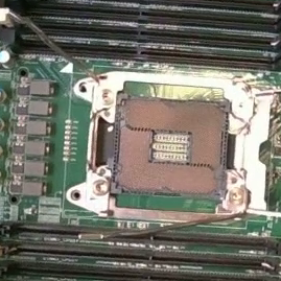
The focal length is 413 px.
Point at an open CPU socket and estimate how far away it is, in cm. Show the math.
Location: (163, 144)
Endpoints: (235, 214), (240, 78)
Span in pixels = sqrt((240 - 235)^2 + (214 - 78)^2) = 136 px
Real span: about 7.1 cm
Distance from the camera = focal length * real span / span in pixels = 413 * 7.1 / 136 = 21.6 cm
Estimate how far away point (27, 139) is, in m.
0.21
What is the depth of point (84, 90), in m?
0.22
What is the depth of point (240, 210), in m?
0.21
